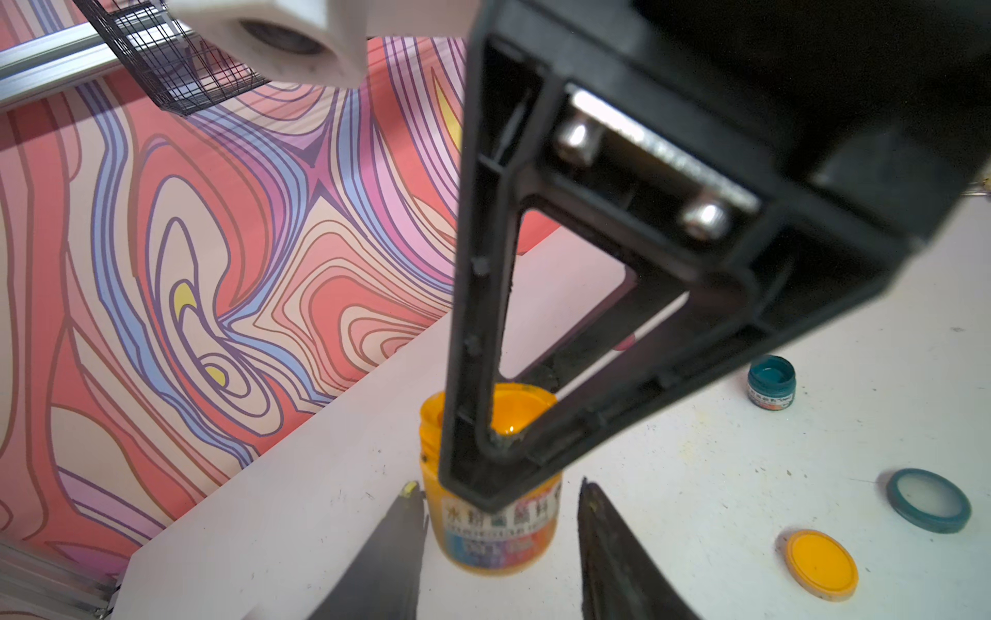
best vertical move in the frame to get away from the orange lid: up
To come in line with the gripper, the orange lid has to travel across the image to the left.
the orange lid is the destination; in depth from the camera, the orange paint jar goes farther
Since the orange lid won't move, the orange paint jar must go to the right in the image to meet it.
